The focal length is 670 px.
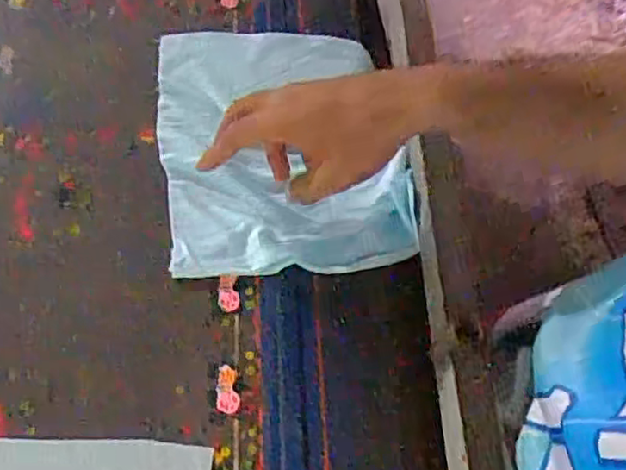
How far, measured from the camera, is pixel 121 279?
51.1 centimetres

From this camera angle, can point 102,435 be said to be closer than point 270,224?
Yes

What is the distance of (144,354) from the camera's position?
49.3cm

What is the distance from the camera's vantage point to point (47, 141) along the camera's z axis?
1.835 feet

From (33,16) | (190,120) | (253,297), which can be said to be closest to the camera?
(253,297)

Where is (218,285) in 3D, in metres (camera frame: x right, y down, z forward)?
(-0.073, 0.039, 0.508)

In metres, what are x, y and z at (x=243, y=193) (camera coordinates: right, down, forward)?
(-0.057, -0.033, 0.535)

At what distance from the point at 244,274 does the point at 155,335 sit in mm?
81

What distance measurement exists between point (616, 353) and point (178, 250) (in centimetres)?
31.3

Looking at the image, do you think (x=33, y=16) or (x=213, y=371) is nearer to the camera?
(x=213, y=371)

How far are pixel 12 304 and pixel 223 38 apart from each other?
29.5 centimetres

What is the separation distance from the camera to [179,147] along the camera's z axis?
55.7 cm

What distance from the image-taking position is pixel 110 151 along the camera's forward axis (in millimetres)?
556

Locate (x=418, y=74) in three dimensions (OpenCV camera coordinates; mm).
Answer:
(70, -107, 450)

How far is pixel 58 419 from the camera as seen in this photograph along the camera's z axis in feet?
1.527

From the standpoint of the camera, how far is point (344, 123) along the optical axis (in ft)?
1.429

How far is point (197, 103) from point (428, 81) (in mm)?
220

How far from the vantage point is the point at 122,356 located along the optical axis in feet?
1.612

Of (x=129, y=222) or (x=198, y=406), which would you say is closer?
(x=198, y=406)

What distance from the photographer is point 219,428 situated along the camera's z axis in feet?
1.537

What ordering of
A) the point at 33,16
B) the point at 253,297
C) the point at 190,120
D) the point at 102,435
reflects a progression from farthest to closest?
the point at 33,16, the point at 190,120, the point at 253,297, the point at 102,435

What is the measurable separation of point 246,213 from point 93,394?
0.178 m

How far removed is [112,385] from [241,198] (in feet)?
0.569
